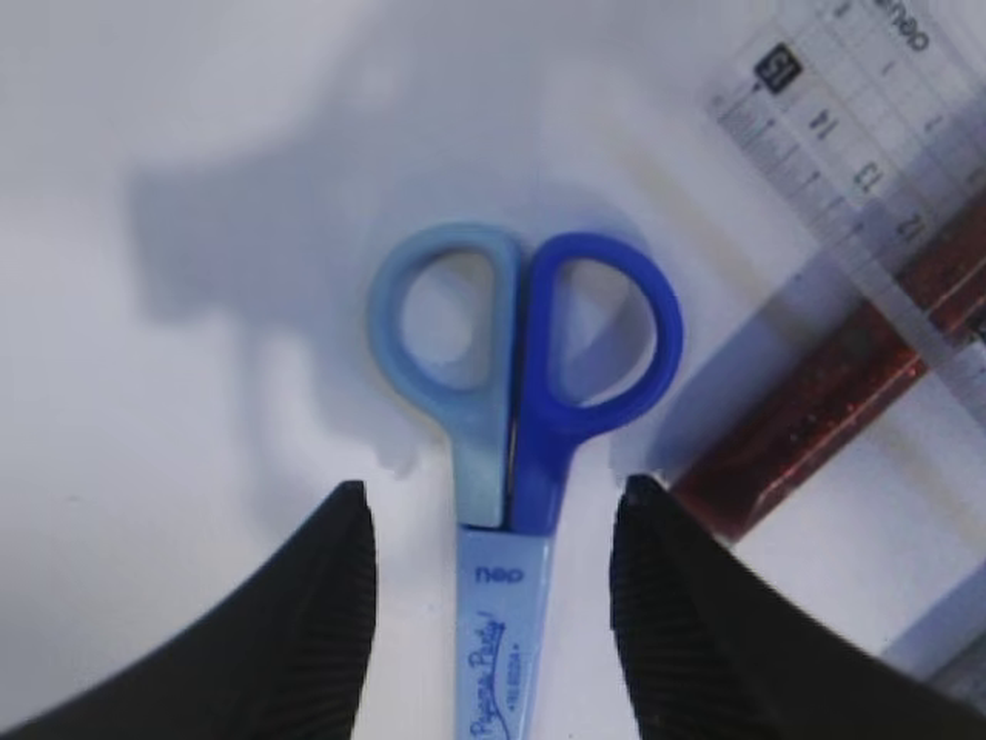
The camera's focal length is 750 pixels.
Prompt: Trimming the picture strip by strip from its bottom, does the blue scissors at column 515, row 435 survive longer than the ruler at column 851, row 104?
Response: No

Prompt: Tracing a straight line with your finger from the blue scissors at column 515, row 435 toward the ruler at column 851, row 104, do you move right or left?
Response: Right

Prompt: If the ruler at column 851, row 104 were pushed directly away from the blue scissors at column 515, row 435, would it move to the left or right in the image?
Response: Right

